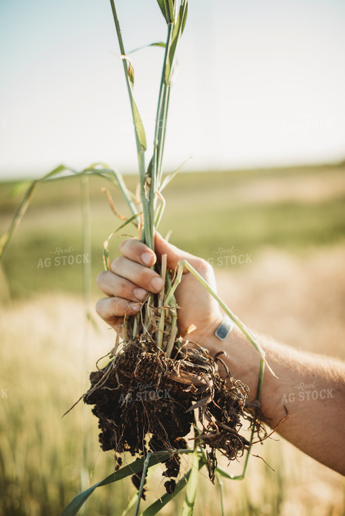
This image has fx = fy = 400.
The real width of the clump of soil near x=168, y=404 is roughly 0.150m.
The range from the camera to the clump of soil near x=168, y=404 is 0.344m.
